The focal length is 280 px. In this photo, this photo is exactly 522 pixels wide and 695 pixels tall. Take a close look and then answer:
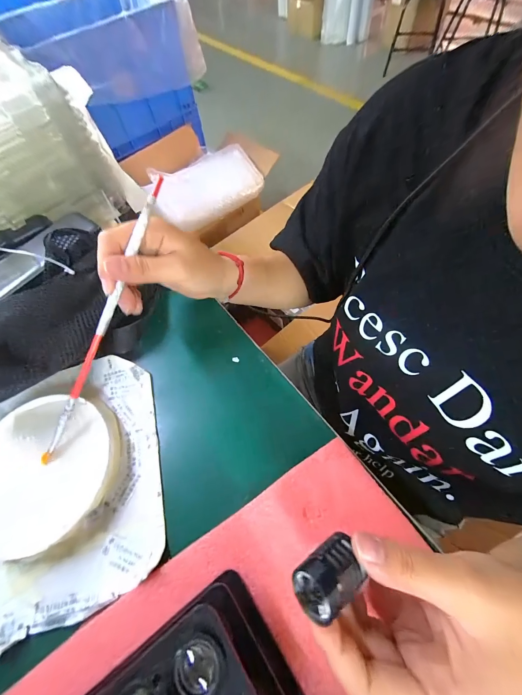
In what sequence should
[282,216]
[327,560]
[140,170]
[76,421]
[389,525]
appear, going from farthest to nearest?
1. [140,170]
2. [282,216]
3. [76,421]
4. [389,525]
5. [327,560]

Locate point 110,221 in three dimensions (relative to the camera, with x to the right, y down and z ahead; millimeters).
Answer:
(-212, -178, 391)

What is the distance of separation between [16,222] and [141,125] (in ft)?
3.190

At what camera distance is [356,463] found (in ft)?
0.713

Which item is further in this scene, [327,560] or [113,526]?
[113,526]

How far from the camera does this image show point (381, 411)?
290mm

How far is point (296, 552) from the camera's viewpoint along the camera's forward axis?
0.642 feet

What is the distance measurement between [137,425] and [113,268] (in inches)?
5.41

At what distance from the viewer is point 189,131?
1135 mm

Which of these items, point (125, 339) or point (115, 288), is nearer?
point (115, 288)

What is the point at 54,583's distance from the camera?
204 mm

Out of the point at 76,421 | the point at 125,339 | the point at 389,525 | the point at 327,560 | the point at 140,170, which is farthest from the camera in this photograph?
the point at 140,170

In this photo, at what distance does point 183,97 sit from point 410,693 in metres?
1.477

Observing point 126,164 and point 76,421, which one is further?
point 126,164

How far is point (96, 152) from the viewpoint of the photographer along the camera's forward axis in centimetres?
33.9

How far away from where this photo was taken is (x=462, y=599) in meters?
0.126

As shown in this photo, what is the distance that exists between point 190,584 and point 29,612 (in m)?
0.119

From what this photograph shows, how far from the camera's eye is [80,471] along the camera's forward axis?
0.227 metres

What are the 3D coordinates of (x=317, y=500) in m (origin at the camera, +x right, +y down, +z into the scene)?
(0.042, 0.116, 0.209)

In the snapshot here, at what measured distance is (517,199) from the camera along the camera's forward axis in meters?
0.084

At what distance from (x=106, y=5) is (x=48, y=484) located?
163.4 centimetres

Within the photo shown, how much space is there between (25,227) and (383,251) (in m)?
0.384

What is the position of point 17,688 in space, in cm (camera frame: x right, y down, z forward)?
(-15.3, 21.5, 17.4)
